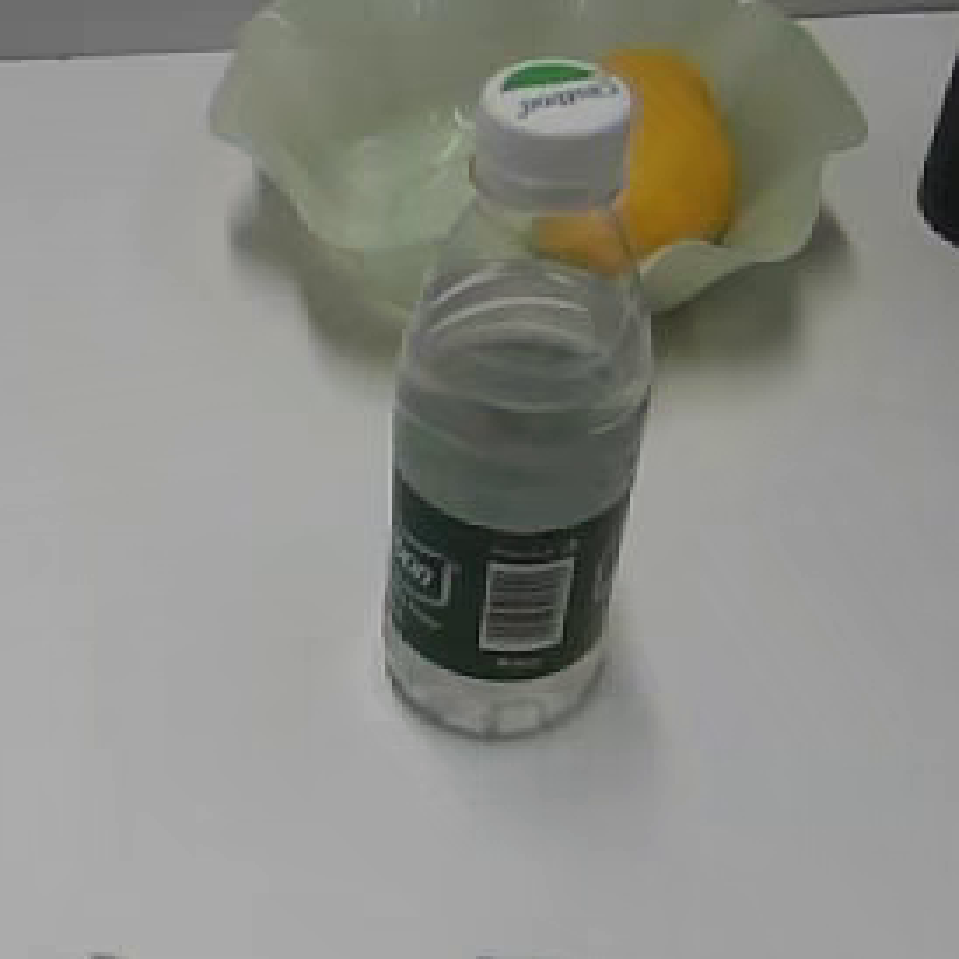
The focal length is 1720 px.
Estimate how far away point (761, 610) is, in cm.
48.0
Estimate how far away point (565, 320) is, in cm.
36.7
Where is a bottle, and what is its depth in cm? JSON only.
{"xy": [526, 362], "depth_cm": 37.0}
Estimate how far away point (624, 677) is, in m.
0.463
